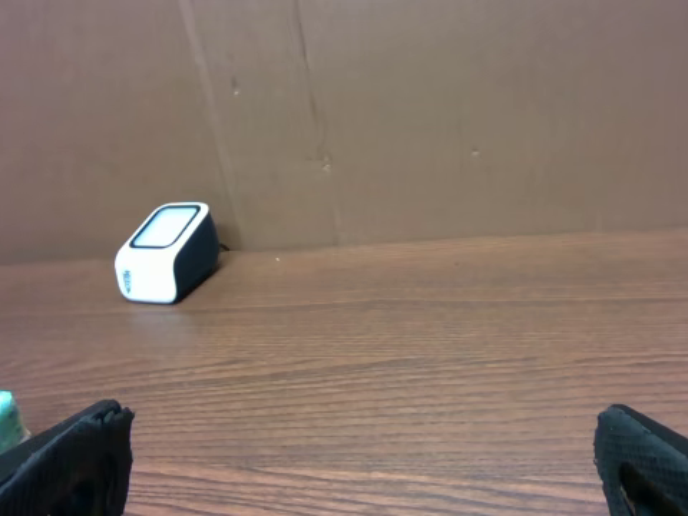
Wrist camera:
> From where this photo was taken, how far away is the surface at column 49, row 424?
40.7 cm.
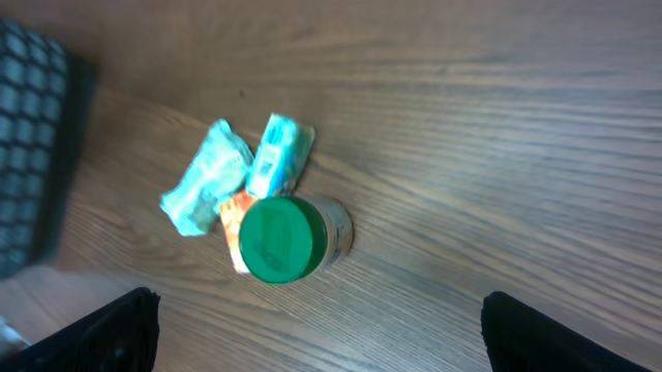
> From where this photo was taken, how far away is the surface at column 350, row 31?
32.3 cm.
